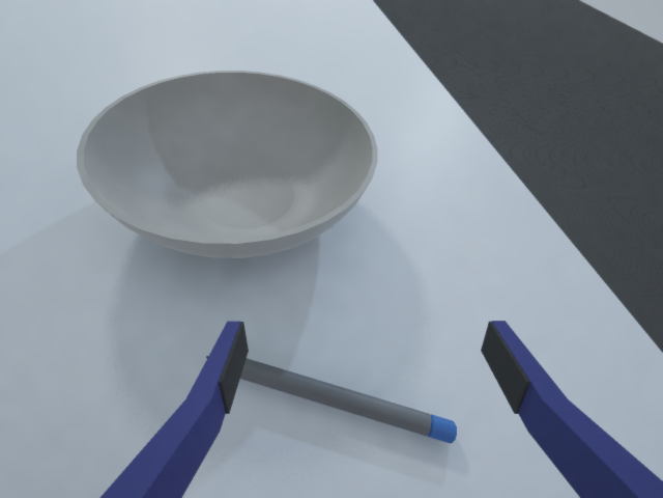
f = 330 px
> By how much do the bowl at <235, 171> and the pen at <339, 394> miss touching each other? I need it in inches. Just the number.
1.8
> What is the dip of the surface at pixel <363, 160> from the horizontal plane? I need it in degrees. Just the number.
69
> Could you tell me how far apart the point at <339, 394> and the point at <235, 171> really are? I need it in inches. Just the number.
6.6
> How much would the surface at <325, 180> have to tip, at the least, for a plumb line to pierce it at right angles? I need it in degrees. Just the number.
37
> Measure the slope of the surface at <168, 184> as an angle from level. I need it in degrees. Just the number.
32
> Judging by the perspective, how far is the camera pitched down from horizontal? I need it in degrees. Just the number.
51
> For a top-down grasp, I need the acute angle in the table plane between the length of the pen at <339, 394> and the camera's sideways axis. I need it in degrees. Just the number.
15
